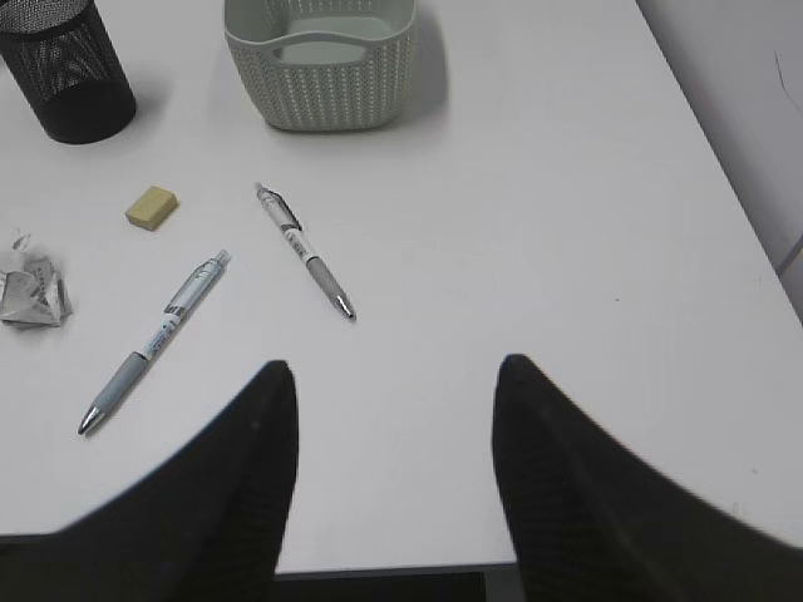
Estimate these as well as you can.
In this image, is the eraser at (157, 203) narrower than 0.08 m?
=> yes
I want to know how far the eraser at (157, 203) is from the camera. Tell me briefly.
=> Roughly 0.454 m.
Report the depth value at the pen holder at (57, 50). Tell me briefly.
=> Depth: 0.454 m.
